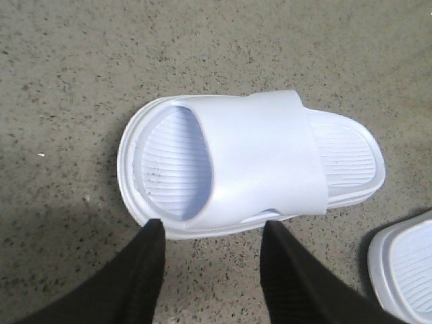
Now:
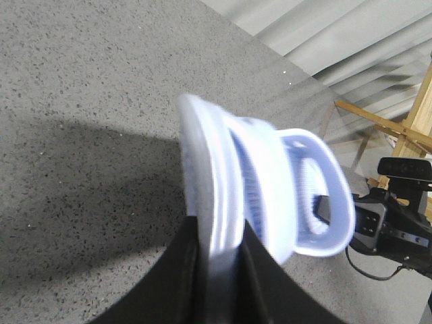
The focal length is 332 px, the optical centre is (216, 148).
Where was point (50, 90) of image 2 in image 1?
[163, 37]
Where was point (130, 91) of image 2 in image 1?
[239, 37]
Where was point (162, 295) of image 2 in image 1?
on the gripper
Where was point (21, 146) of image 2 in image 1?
[138, 87]
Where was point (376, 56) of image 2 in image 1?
out of view
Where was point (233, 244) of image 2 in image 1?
moved
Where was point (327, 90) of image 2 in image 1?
out of view
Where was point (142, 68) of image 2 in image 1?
[252, 14]
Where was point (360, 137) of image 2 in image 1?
out of view
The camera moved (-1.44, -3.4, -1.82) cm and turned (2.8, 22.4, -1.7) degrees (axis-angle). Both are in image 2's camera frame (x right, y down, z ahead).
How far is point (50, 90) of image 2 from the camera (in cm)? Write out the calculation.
In image 1: (163, 37)
Lens distortion: small
Without the rotation = (163, 37) rotated by (-2.8, -22.4, 1.7) degrees = (19, 36)
Shift in y = 36 − 90 = -54 px
Pixels from centre = 36 − 148 = -112 px
Depth = (focal length × move down − pixels from centre × move ahead) / shift = (332 × (-3.4) − (-112) × (-1.82)) / (-54) = (-1128.8 − 203.84) / (-54) = -1332.64 / (-54) = 24.7 cm
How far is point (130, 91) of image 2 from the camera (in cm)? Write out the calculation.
In image 1: (239, 37)
Lens distortion: small
Without the rotation = (239, 37) rotated by (-2.8, -22.4, 1.7) degrees = (109, 49)
Shift in y = 49 − 91 = -42 px
Pixels from centre = 49 − 148 = -99 px
Depth = (focal length × move down − pixels from centre × move ahead) / shift = (332 × (-3.4) − (-99) × (-1.82)) / (-42) = (-1128.8 − 180.18) / (-42) = -1308.98 / (-42) = 31.2 cm
